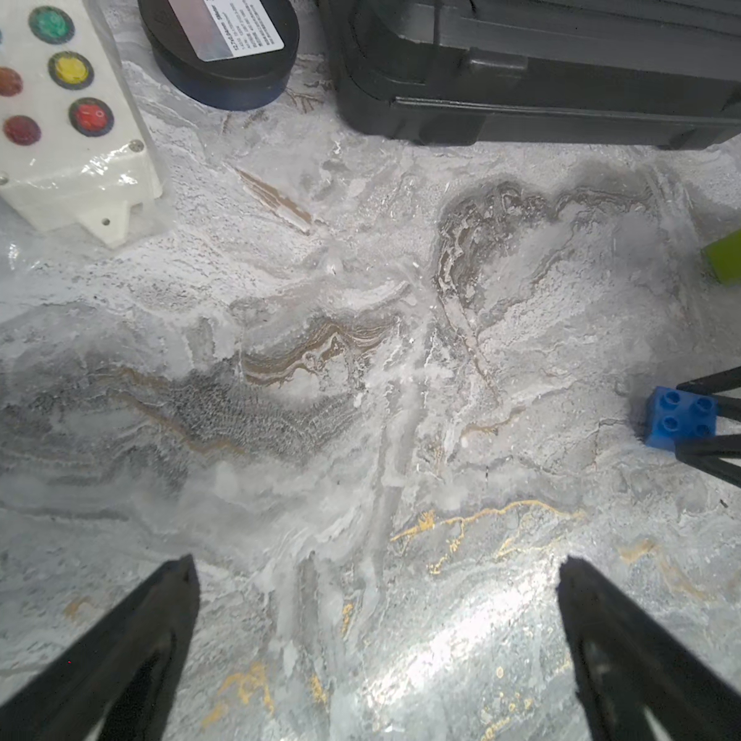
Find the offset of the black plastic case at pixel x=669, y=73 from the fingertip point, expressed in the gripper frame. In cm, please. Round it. The move is 18 cm right, 12 cm up and 23 cm forward.
